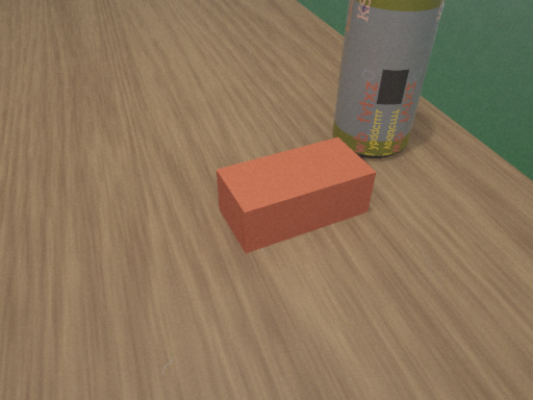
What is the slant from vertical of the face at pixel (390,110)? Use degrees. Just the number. 0
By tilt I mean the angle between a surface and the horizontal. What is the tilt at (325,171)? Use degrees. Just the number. 0
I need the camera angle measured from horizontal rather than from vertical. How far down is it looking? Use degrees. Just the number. 40
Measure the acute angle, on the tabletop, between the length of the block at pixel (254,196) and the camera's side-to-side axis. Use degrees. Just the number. 26
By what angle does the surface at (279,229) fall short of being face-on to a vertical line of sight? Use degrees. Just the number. 90
